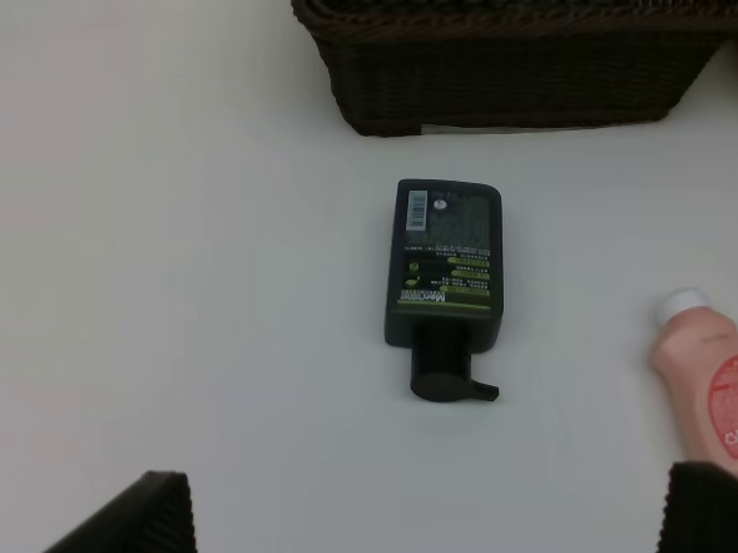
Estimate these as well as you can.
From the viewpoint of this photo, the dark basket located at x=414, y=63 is 0.469 meters away.
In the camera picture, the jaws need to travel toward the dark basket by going up.
